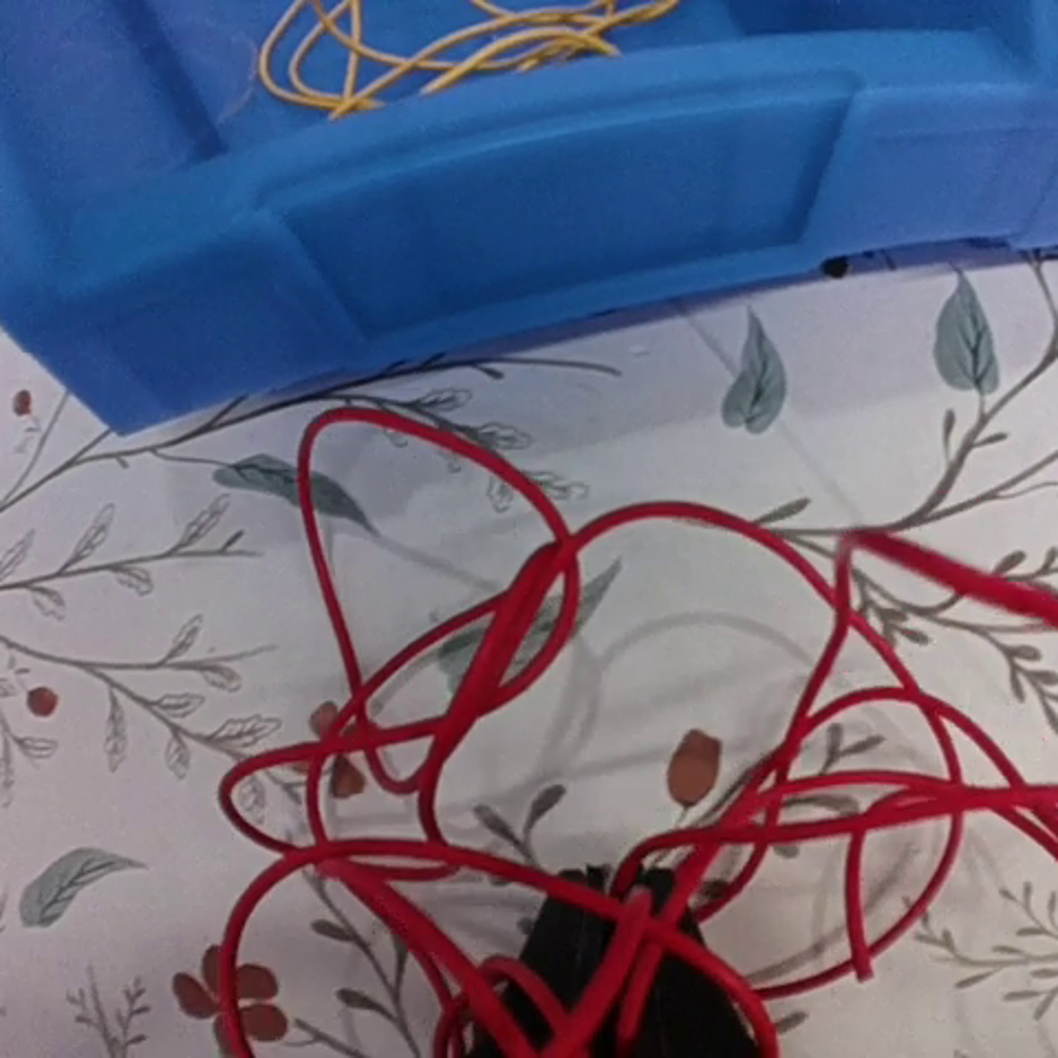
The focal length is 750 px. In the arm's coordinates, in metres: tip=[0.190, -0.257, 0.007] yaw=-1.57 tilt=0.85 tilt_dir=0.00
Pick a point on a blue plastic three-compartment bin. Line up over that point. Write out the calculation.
Blue plastic three-compartment bin: pixel (195, 243)
Spot straight below the gripper: (615, 899)
Error right in the picture ≈ -0.048 m
Error up in the picture ≈ 0.069 m
Picture right, in the arm's axes = (cos(yaw), sin(yaw)) = (cos(-1.57), sin(-1.57)) = (0.001, -1.000)
Picture up, in the arm's axes = (-sin(yaw), cos(yaw)) = (1.000, 0.001)
Move = error right × picture right + error up × picture up = -0.048 × (0.001, -1.000) + 0.069 × (1.000, 0.001) = (0.069, 0.048) m
New position = tip + move = (0.190, -0.257) + (0.069, 0.048) = (0.259, -0.209) m
Distance to move = √(0.069² + 0.048²) = 0.084 m
Already lined up (within 0.02 m)? 0.084 ≥ 0.02, so no
